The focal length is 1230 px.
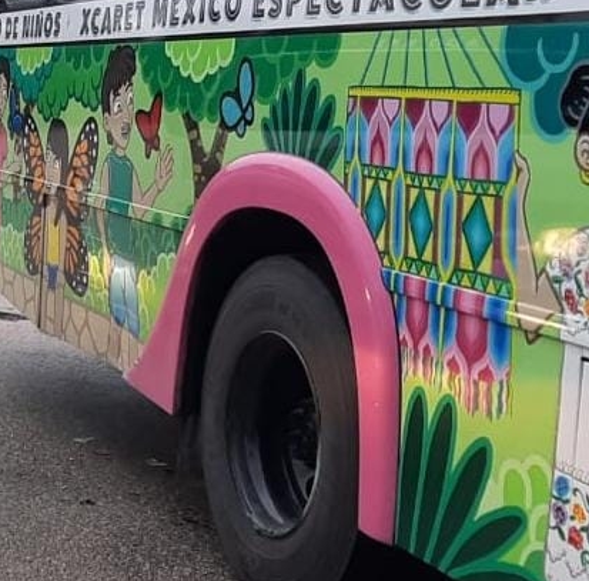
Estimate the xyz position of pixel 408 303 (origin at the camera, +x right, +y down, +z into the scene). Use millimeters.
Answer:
(291, 32, 3233)

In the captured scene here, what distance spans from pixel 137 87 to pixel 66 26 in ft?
2.84

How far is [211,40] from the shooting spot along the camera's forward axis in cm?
419

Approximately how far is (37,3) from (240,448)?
2651 mm

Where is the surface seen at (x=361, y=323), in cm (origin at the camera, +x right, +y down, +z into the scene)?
(18, 9, 337)

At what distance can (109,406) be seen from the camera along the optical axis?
662cm

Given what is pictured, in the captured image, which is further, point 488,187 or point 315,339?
point 315,339

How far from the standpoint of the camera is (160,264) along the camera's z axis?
4554 millimetres

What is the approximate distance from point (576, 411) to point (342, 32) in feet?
4.39

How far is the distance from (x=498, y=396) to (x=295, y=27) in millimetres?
1370

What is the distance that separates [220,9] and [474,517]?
198cm

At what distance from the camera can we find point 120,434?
6033 mm

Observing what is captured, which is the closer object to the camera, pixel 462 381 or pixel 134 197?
pixel 462 381

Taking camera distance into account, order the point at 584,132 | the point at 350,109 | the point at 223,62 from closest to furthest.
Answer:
the point at 584,132, the point at 350,109, the point at 223,62

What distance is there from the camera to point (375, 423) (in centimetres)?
335

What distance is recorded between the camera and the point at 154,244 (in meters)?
4.60

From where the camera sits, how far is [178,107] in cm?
437

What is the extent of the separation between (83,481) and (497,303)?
2737 millimetres

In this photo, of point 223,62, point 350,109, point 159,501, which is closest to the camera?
point 350,109

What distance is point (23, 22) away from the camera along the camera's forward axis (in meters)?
5.86

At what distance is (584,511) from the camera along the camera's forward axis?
8.85 ft

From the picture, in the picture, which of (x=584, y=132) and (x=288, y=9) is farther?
(x=288, y=9)

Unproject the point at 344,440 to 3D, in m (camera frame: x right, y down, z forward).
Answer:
(0.14, 0.42, 3.52)
